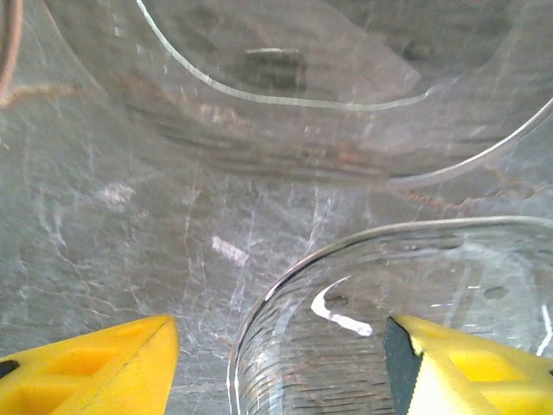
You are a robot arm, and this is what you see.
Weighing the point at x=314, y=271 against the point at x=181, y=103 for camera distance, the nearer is the point at x=181, y=103.
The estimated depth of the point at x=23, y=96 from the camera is 0.101 metres.
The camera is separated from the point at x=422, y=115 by 0.108 metres.
